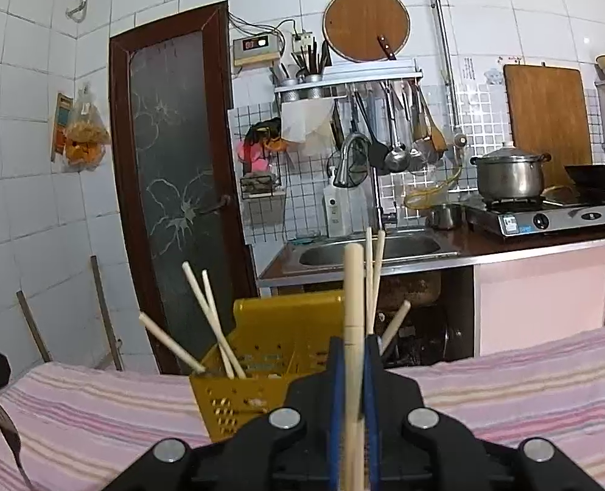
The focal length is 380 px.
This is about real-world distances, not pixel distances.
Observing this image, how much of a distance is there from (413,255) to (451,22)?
1116 millimetres

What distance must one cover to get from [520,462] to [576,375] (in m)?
0.413

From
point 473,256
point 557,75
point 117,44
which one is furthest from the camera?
point 117,44

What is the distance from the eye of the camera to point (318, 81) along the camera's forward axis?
55.37 inches

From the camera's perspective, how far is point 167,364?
1.858 metres

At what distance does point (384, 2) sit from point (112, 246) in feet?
5.693

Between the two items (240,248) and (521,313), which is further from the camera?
(240,248)

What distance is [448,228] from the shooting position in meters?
1.377

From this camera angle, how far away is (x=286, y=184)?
1572 millimetres

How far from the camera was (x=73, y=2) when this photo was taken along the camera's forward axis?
4.715 ft

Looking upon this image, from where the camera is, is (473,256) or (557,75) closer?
(473,256)

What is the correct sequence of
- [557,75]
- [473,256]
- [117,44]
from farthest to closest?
[117,44], [557,75], [473,256]

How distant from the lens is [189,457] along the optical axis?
0.068 m

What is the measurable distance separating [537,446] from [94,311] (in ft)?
6.678

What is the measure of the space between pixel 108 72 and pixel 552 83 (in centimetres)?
215.3

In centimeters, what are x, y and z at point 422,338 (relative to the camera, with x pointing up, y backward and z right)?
(-36.6, -138.2, 46.1)

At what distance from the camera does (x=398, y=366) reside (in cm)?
139.8

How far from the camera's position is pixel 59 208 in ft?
5.038

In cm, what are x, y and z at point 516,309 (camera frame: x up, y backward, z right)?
(-20.4, -102.1, 66.1)

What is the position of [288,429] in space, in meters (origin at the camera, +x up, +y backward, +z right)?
(-0.040, -0.075, -0.004)

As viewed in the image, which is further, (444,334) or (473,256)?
(444,334)

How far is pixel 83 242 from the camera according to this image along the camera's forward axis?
1.702 meters

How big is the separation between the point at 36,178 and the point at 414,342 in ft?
5.897
